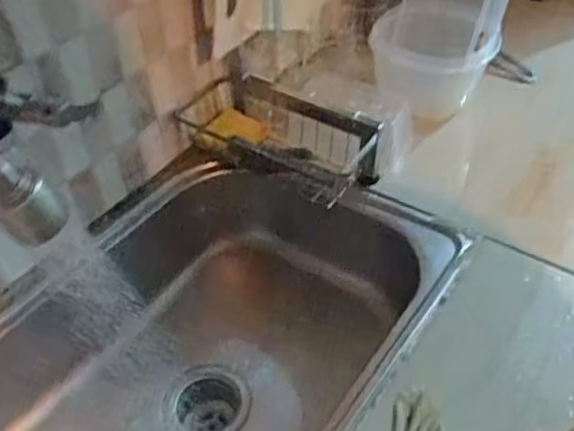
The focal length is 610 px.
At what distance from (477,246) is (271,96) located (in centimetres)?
32.5

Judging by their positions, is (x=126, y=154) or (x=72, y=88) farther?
(x=126, y=154)

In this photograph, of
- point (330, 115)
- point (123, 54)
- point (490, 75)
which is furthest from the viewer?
point (490, 75)

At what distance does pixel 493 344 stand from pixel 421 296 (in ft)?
0.297

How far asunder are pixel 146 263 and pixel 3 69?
42.6cm

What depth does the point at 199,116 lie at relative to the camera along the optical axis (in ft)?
2.689

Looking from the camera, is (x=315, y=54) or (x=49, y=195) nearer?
(x=49, y=195)

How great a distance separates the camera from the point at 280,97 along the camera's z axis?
31.49 inches

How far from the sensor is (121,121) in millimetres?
717

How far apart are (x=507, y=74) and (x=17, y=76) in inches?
25.77

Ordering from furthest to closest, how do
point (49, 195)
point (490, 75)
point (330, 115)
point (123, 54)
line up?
point (490, 75)
point (330, 115)
point (123, 54)
point (49, 195)

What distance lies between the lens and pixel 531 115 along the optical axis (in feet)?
3.097

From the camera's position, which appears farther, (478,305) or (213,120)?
(213,120)

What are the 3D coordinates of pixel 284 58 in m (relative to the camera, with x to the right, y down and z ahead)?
(-0.004, -0.228, 0.887)

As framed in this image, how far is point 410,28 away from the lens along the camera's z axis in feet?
2.883

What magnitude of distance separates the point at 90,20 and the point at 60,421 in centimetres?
45.6

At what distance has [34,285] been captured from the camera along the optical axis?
2.222ft

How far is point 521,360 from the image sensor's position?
611 millimetres

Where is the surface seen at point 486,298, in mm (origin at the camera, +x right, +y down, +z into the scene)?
(215, 89, 660)

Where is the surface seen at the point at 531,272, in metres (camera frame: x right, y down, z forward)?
(0.271, 0.063, 0.678)

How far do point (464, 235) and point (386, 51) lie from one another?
240 millimetres

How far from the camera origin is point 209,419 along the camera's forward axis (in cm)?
78.4

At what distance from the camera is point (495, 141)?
92.9 centimetres
